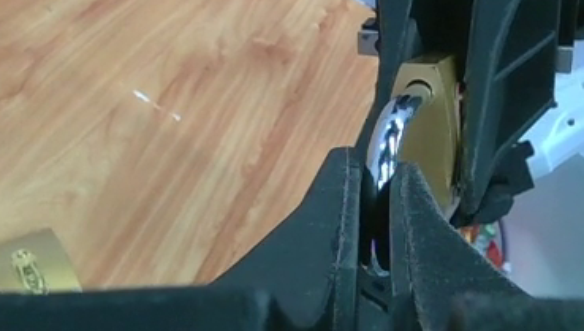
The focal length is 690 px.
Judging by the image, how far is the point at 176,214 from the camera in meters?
0.524

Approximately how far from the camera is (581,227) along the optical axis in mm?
743

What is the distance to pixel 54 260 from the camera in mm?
455

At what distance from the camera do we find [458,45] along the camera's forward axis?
20.8 cm

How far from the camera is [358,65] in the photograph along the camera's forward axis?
27.95 inches

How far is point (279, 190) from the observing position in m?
0.579

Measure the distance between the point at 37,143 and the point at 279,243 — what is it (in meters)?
0.445

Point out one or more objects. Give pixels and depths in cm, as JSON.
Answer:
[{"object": "shackle", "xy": [393, 143], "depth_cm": 15.2}]

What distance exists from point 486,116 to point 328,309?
0.400 ft

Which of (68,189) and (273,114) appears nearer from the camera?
(68,189)

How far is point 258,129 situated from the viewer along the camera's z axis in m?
0.602

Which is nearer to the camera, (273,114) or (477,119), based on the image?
(477,119)

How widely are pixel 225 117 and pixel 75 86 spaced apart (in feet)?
0.400

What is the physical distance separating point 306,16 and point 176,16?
14.9 centimetres

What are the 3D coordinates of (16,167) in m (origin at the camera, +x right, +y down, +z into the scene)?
(-0.183, -0.001, 0.488)

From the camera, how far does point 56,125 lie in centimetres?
51.7

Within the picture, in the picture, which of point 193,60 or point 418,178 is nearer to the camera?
point 418,178

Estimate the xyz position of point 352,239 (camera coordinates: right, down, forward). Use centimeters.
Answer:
(0.9, 1.0, 9.8)
